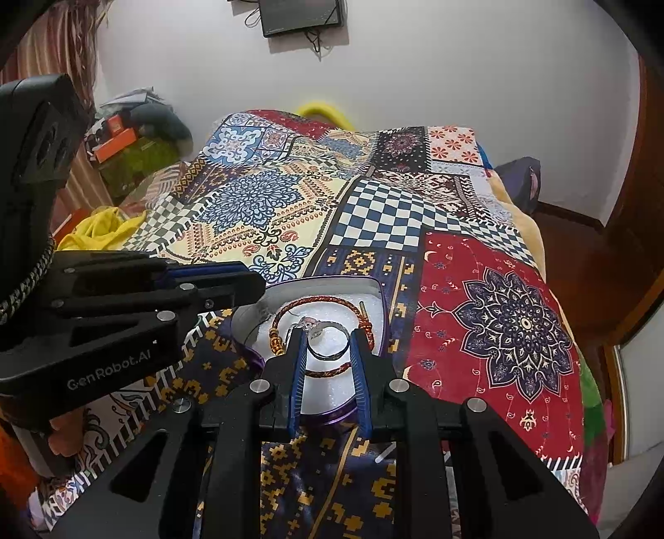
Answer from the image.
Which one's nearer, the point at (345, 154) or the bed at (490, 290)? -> the bed at (490, 290)
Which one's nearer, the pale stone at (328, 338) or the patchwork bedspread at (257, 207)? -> the pale stone
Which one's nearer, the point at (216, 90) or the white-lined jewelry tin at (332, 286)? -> the white-lined jewelry tin at (332, 286)
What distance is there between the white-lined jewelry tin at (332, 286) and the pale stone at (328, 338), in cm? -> 3.8 cm
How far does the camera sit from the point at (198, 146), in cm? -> 145.4 cm
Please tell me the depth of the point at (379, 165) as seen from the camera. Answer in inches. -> 21.1 in
